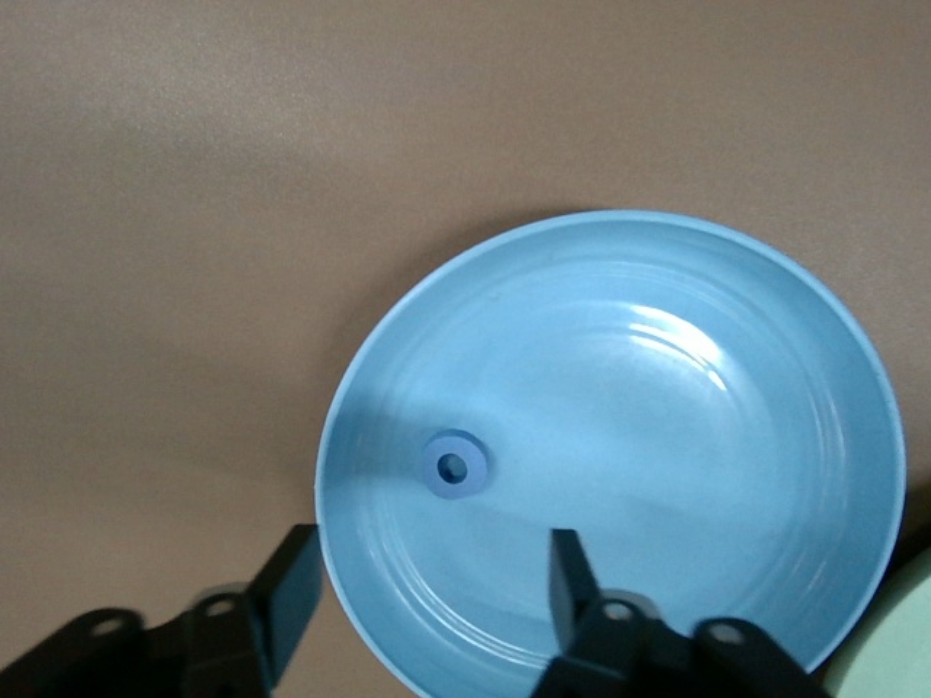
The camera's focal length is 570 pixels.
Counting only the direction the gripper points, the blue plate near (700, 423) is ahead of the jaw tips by 0.04 meters.
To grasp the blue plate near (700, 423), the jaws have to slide right.
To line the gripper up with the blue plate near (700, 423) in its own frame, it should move 0.09 meters right and 0.03 meters up.
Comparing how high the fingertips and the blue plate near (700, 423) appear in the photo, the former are lower.
